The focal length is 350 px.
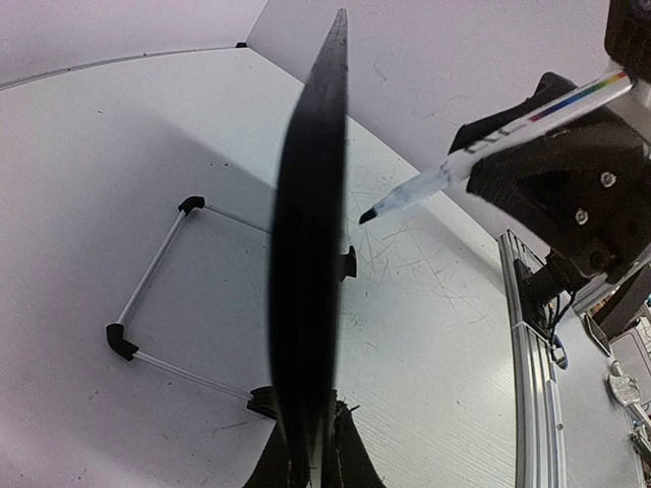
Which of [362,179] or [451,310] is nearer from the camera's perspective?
[451,310]

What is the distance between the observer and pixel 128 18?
38.5 cm

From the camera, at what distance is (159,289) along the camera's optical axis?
233mm

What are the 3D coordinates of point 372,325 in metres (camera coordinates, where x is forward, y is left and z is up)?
(0.322, -0.053, -0.084)

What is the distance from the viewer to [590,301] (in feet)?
2.29

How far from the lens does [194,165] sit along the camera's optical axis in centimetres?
34.4

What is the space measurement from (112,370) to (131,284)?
0.07 m

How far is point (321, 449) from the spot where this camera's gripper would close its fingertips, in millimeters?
26

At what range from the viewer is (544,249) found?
704 millimetres

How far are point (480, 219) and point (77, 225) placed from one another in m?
0.73

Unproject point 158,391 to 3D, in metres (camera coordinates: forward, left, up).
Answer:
(0.184, 0.098, -0.095)

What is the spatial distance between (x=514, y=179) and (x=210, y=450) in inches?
8.36

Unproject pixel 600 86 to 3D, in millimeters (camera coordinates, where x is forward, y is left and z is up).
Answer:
(94, -110, 58)

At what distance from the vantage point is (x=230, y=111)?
459mm

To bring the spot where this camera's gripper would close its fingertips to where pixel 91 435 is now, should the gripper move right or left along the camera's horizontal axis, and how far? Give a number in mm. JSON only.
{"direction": "left", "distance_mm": 127}

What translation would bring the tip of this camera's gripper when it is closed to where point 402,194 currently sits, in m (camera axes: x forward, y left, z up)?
(0.023, -0.029, 0.067)

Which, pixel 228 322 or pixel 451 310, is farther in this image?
pixel 451 310

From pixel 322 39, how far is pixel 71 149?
22.79 inches

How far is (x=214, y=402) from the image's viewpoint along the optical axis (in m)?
0.20

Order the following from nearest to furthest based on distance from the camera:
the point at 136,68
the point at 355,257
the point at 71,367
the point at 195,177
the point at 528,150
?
the point at 528,150 → the point at 71,367 → the point at 195,177 → the point at 355,257 → the point at 136,68

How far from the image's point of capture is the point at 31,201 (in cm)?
20.8

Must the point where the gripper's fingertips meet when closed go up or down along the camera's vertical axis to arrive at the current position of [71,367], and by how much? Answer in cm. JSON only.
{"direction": "down", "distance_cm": 2.6}

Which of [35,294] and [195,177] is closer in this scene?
[35,294]

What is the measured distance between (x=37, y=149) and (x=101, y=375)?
220 millimetres

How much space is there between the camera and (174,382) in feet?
0.64

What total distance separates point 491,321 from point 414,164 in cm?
39.5

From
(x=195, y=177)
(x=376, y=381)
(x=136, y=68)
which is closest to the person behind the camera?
(x=376, y=381)
